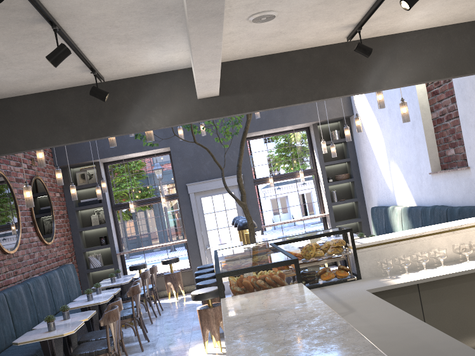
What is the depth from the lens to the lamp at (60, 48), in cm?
344.9
